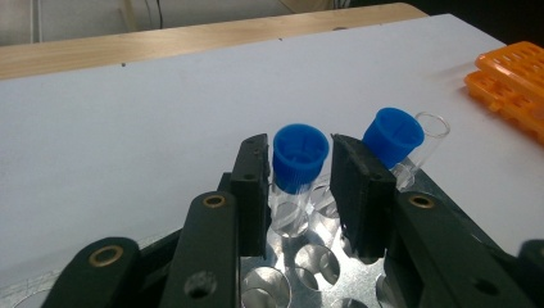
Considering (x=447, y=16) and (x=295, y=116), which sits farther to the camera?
(x=447, y=16)

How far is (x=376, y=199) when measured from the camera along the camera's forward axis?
0.074m

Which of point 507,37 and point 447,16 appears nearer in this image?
point 447,16

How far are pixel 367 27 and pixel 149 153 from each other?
0.396m

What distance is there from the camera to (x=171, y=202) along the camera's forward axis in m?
0.200

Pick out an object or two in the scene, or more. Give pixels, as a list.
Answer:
- uncapped glass tube (431, 128)
- blue-capped tube (297, 159)

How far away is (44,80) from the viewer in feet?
0.860

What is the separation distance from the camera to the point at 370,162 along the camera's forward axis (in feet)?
0.255

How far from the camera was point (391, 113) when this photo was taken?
8.7 cm

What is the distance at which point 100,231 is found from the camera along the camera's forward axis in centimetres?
17.9

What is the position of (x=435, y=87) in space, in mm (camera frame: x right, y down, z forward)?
(212, -86, 359)

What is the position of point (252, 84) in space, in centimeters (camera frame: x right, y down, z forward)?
(-2.2, -7.7, 30.6)

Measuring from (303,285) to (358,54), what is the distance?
1.164 ft

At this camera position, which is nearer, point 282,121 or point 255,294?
point 255,294

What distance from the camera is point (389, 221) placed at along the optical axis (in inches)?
2.96

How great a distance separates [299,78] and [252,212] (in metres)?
0.272

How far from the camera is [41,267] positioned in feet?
0.528

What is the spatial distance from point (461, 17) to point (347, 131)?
1.155 meters
